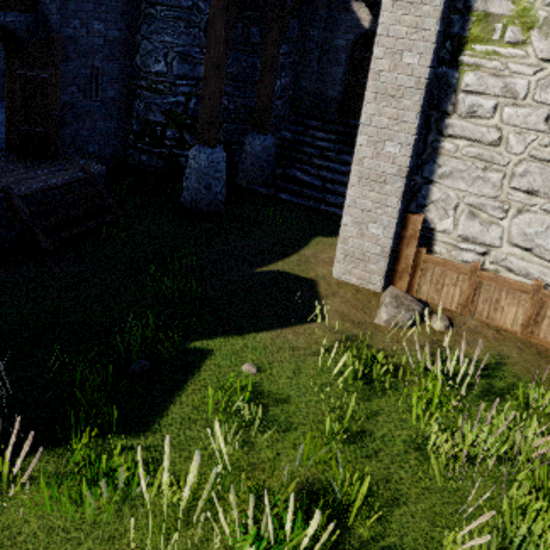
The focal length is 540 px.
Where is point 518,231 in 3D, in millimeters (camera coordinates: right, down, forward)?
(4084, -777, 9042)

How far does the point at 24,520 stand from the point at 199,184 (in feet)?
25.5

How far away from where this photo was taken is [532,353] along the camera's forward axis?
9.05 metres

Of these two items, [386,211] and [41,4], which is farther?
[41,4]

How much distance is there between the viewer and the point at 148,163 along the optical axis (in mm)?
14464

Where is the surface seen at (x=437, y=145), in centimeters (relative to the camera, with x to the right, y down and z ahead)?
(280, -227, 906)

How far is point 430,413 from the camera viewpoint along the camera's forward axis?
7325mm

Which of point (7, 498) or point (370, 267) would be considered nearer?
point (7, 498)

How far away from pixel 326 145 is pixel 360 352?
8.32 meters

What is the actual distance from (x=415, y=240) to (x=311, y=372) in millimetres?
3299

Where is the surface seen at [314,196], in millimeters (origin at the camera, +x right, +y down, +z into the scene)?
(1039, -2111, 13870)

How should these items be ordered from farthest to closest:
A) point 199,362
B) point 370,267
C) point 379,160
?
point 370,267 > point 379,160 > point 199,362

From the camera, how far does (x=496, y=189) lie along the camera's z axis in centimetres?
892

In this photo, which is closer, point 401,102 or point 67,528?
point 67,528

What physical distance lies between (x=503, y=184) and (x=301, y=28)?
8.91 meters

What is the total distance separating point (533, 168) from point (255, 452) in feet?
20.0

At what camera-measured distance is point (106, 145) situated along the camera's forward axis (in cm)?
1375

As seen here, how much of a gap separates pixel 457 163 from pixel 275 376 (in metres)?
4.69

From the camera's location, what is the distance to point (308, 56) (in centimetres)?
1517

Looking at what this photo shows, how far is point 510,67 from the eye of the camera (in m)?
8.10

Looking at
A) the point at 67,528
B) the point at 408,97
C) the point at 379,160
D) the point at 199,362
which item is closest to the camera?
the point at 67,528

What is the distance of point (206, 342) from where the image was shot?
7.98 meters

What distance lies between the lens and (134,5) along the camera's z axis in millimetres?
12756
